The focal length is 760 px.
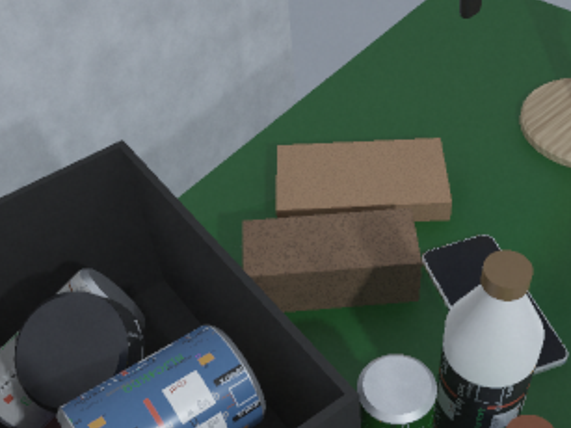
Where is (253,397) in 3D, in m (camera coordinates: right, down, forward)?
(-0.020, 0.114, 0.466)

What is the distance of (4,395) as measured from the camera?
0.566 m

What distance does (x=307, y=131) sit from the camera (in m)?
0.877

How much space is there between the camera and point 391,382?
0.487m

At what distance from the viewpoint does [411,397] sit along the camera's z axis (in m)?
0.478

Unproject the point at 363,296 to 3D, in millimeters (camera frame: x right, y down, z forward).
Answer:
(72, 76, 688)

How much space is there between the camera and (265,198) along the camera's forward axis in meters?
0.808

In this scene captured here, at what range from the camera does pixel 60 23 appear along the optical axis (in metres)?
1.053

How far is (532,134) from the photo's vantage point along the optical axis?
2.700 feet

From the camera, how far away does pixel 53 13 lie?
1.039 m

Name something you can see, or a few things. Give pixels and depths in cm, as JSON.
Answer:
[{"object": "can", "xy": [75, 347], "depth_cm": 52.3}]
